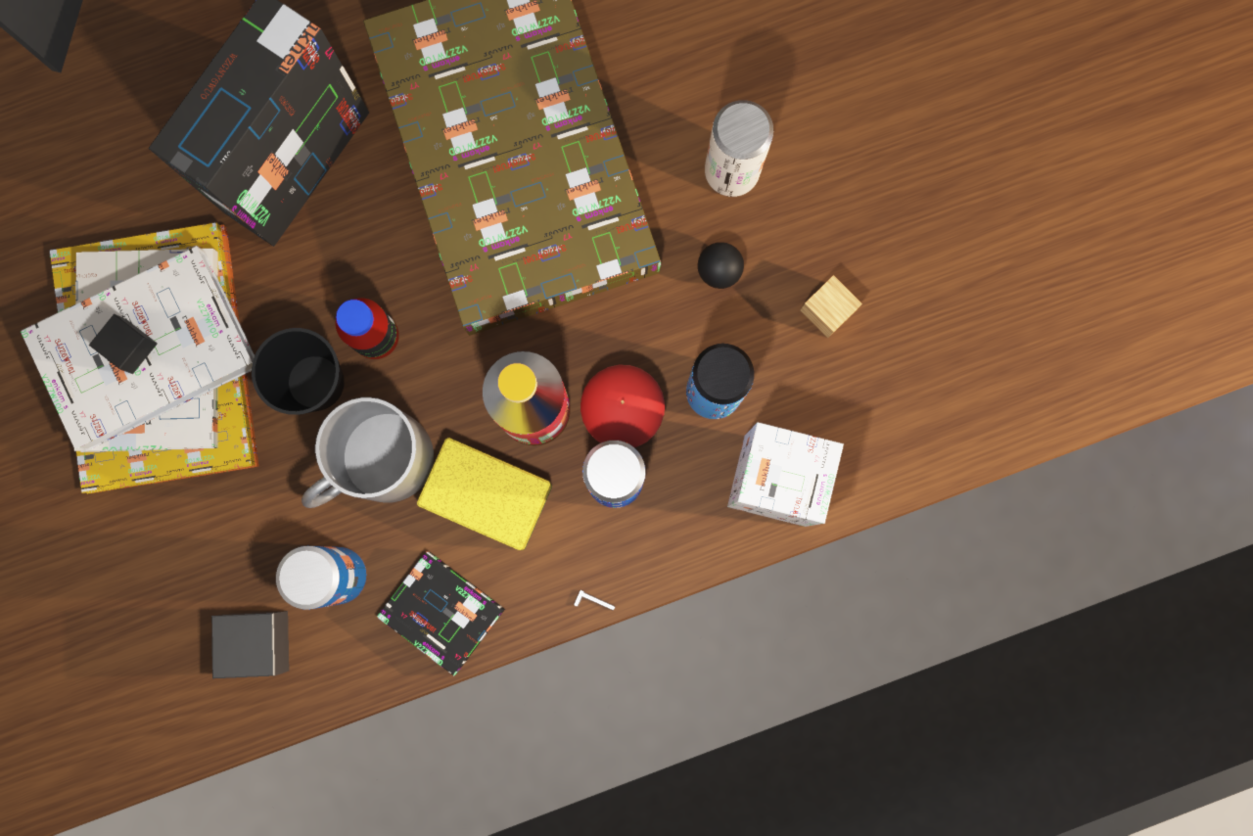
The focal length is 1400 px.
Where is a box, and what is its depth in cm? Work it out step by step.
Position in the image: (785, 475)
Endpoints: (738, 463), (832, 487)
Apparent span = sqrt((832 - 738)^2 + (487 - 463)^2) = 97 px
Real span: about 8.2 cm
Distance = focal length * real span / apparent span = 1400 * 8.2 / 97 = 118.4 cm
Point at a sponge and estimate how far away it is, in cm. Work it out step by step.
Position in the image: (485, 494)
Endpoints: (432, 471), (537, 517)
Apparent span = sqrt((537 - 432)^2 + (517 - 471)^2) = 115 px
Real span: about 10.6 cm
Distance = focal length * real span / apparent span = 1400 * 10.6 / 115 = 129.0 cm
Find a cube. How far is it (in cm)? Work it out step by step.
Position in the image: (830, 306)
Endpoints: (813, 323), (847, 290)
Apparent span = sqrt((847 - 813)^2 + (323 - 290)^2) = 47 px
Real span: about 4.4 cm
Distance = focal length * real span / apparent span = 1400 * 4.4 / 47 = 131.1 cm
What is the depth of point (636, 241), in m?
1.284
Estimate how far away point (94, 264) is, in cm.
129.7
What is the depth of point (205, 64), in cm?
135.6
